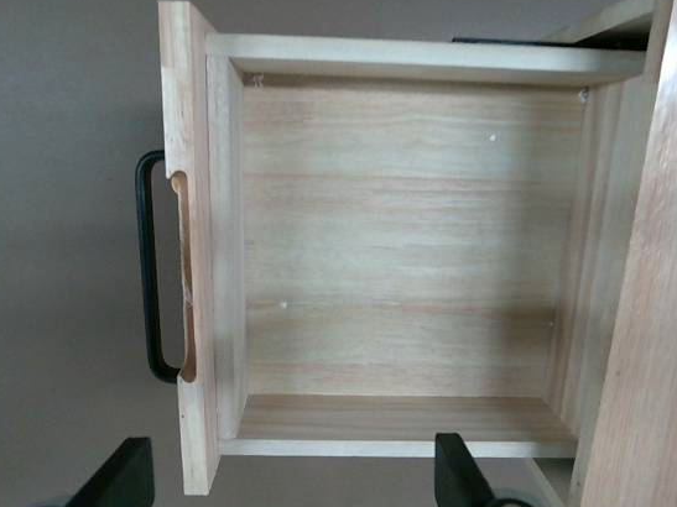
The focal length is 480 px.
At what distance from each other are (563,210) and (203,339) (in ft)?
0.962

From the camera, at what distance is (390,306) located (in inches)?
15.75

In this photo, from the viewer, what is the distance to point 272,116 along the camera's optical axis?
1.181ft

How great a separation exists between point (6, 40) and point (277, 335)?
1.528 ft

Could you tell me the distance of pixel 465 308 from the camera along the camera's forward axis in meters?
0.404

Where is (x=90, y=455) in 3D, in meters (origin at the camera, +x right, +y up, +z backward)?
(-0.349, -0.286, -0.657)

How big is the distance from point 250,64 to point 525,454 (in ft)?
1.120

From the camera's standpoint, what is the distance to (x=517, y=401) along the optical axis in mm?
419

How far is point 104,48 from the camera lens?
1.777ft

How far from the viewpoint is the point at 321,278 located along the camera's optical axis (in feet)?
1.284

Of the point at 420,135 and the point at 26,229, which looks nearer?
the point at 420,135

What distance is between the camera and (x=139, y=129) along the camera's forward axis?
1.848 feet

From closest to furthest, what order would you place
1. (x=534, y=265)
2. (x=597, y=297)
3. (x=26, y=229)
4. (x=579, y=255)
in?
(x=597, y=297), (x=579, y=255), (x=534, y=265), (x=26, y=229)

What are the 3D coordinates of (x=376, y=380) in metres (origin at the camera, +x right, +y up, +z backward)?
(0.033, -0.111, -0.416)

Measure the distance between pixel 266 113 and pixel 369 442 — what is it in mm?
256

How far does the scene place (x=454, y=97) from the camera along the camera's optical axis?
1.192 feet

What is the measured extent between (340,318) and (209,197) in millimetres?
163

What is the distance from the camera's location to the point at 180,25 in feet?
0.824

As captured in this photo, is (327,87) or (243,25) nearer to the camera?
(327,87)

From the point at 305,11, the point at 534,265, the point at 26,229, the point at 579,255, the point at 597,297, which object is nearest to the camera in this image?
the point at 597,297

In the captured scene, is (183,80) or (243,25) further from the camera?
(243,25)

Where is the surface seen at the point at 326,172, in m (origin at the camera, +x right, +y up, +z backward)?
(-0.010, 0.062, -0.372)
